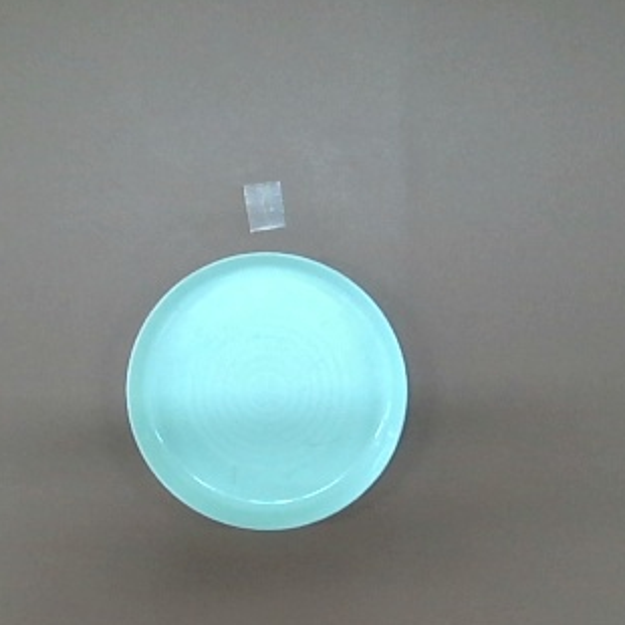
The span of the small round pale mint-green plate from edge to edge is 18.5 centimetres.
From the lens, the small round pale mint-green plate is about 52.8 centimetres away.
